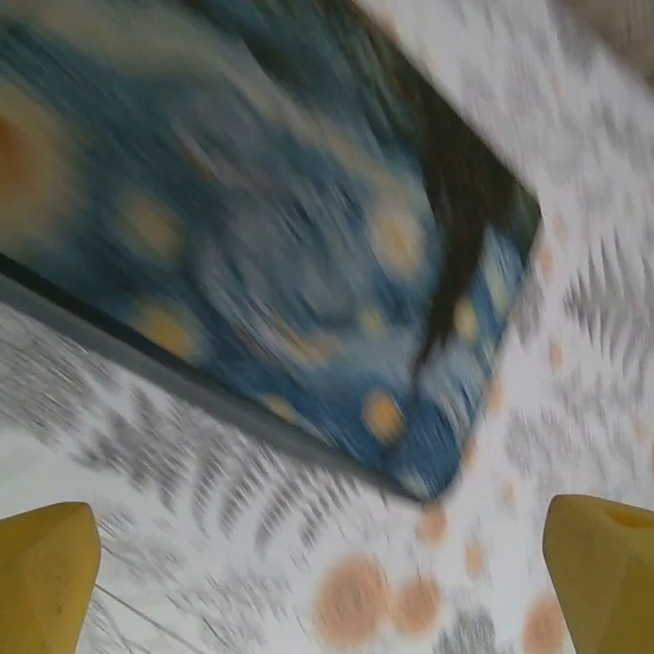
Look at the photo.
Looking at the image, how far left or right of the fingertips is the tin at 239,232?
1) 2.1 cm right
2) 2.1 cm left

2

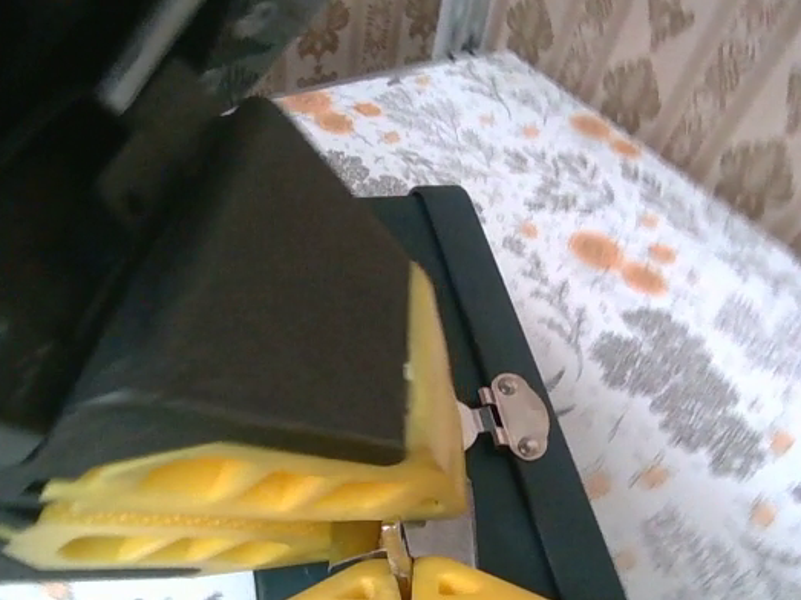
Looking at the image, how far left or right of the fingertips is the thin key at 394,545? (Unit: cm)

0.2 cm left

